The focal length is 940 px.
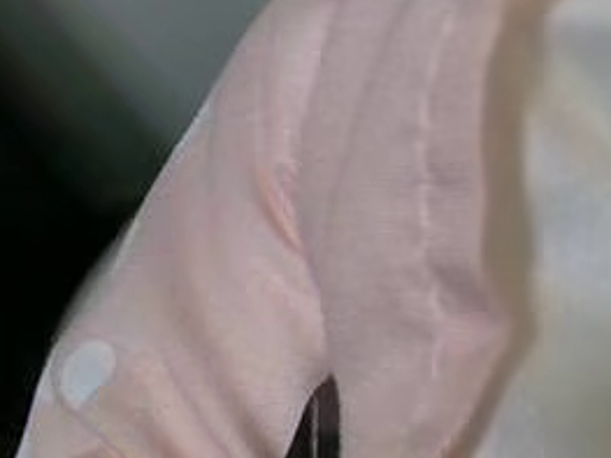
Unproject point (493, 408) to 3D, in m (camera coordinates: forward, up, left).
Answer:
(0.064, -0.012, -0.013)

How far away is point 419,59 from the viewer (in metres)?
0.074

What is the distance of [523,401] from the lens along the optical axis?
0.064m

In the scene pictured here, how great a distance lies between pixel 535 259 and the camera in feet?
0.217

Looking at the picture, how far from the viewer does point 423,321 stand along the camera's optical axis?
0.219 feet

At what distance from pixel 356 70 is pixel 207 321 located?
0.050 meters

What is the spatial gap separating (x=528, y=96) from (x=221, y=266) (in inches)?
2.56

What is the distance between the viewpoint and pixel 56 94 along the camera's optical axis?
41.44 inches

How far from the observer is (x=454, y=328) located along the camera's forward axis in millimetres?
66

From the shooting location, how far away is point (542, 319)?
0.065m

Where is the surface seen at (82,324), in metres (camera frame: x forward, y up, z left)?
(0.146, -0.015, 0.034)

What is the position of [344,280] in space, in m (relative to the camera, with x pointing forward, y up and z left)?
(0.075, -0.004, -0.003)

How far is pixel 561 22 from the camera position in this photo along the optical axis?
72 millimetres

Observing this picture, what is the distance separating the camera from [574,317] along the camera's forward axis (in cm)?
6.5
